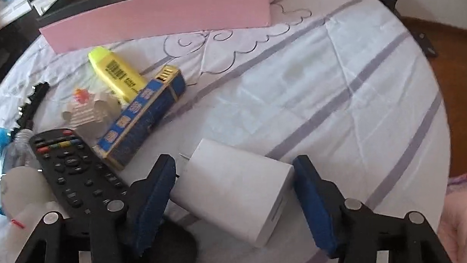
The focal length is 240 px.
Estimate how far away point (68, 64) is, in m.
0.223
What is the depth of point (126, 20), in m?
0.211
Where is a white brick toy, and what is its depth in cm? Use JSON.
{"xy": [92, 114], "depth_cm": 14.0}
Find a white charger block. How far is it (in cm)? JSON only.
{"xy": [237, 198], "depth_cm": 9.5}
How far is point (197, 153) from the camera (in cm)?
11.5
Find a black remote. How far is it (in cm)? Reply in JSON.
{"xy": [80, 171], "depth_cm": 11.8}
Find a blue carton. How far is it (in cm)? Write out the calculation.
Pixel: (145, 114)
Endpoints: (129, 104), (156, 126)
Span in the image = √((156 − 129)² + (126 − 104)²) = 35 px
Real span ≈ 2.3 cm
Distance = focal length × real span / span in the image = 240 × 2.3 / 35 = 15.8 cm
